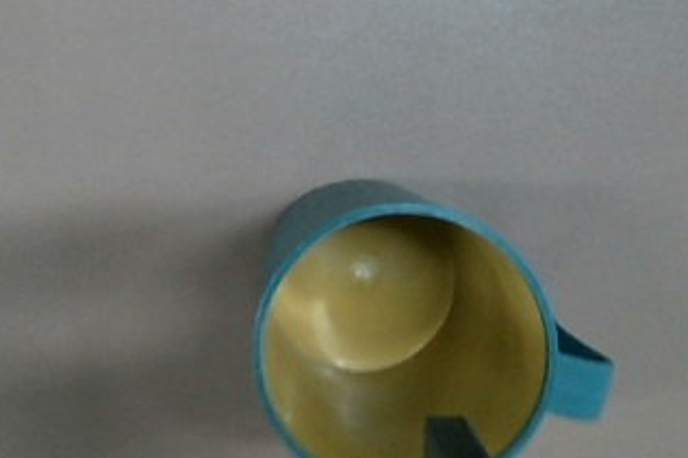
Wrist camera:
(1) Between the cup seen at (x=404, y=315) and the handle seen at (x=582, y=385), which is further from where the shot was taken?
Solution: cup
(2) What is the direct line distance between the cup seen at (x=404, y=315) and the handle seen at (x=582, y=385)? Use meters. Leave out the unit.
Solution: 0.076
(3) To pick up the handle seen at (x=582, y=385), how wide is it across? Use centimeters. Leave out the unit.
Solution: 1.5
